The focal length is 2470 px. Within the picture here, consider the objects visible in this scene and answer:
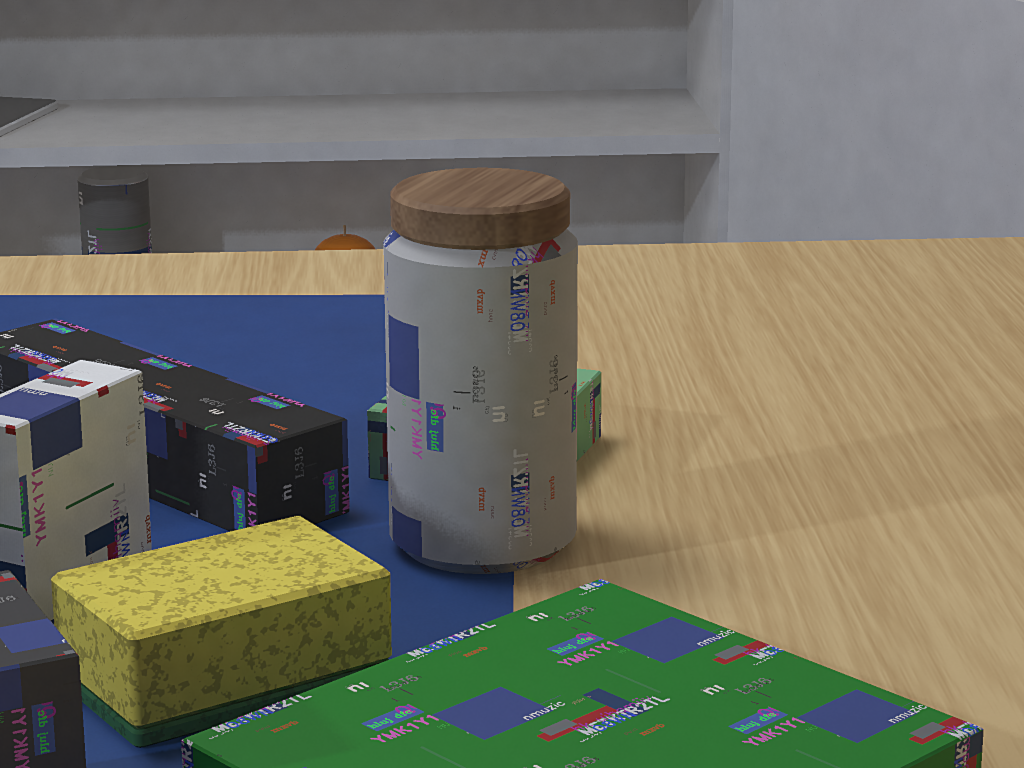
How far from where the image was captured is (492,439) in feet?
2.842

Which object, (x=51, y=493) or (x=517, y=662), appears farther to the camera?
(x=51, y=493)

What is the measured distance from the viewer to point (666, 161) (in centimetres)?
245.1

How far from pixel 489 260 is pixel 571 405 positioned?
6.9 cm

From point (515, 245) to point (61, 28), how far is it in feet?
5.254

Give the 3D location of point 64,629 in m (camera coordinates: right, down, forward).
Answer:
(-0.143, 0.078, 0.788)

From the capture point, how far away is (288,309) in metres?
1.209

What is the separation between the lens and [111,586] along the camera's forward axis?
780 mm

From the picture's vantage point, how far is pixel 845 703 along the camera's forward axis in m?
0.728

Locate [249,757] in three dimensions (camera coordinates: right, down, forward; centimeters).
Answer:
(-7.4, 10.5, 69.6)

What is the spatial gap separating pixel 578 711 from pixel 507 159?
1744 mm

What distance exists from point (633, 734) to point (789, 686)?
5.8 cm

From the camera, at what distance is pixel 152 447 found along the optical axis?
37.46 inches

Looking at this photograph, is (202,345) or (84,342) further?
(202,345)

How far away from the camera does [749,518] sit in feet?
3.085

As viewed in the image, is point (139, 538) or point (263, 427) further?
point (263, 427)

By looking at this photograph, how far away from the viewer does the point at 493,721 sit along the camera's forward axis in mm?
717
